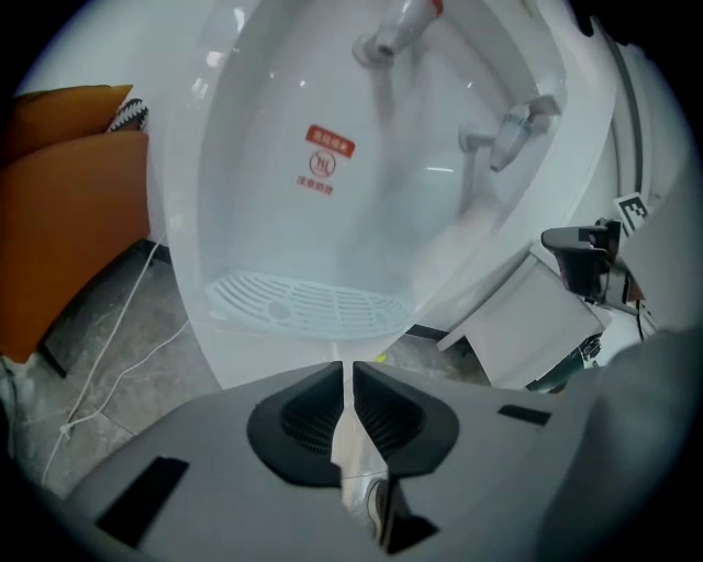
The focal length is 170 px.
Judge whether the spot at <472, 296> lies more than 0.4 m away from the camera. Yes.
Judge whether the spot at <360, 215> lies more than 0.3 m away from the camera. No.
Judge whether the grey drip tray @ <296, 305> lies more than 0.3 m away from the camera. No.
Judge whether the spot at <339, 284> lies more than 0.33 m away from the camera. No.
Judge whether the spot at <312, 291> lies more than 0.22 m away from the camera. No.
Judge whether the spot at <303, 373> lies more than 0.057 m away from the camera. Yes.
